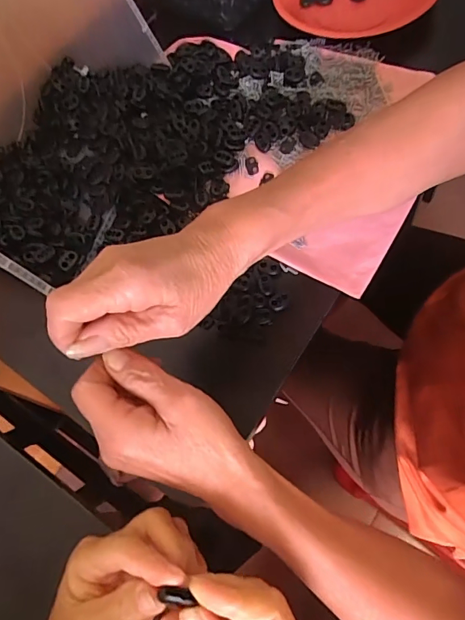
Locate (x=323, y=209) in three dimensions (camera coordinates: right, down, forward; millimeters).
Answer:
(66, -71, 300)

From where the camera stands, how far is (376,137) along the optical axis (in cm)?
29.1

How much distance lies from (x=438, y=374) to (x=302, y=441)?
0.652 m

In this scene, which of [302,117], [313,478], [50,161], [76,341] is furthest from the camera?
[313,478]

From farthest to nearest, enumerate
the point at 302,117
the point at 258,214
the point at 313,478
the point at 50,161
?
the point at 313,478
the point at 50,161
the point at 302,117
the point at 258,214

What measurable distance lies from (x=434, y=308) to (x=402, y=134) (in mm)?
239

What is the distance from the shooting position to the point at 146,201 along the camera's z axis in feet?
1.438

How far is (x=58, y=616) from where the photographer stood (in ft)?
0.859

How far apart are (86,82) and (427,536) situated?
64.0cm

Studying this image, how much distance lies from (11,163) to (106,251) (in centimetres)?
30.1

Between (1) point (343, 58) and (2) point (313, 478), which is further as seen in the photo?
(2) point (313, 478)

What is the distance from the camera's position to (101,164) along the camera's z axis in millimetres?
466

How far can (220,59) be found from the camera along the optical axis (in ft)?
1.624

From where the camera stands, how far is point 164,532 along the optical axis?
0.264m

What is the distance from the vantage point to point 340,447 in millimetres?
547

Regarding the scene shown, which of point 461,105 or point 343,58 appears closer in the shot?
point 461,105

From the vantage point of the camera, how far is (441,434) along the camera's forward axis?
387mm

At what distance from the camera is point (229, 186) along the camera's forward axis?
1.458 feet

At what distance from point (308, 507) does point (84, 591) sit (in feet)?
0.462

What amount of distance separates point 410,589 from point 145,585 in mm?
158

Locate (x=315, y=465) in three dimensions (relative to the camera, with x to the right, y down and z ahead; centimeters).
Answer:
(19.3, 35.4, 98.0)

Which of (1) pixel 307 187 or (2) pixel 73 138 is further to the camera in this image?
(2) pixel 73 138

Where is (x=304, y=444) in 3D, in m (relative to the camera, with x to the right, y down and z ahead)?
(0.171, 0.313, 1.002)
